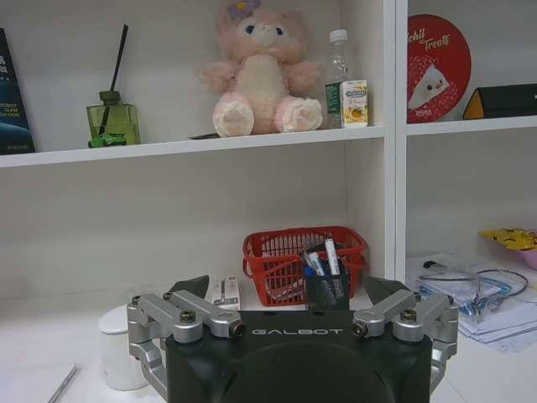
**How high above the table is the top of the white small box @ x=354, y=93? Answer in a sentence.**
It reaches 40.6 cm.

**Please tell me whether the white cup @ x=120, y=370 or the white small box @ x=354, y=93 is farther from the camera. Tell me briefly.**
Farther: the white small box

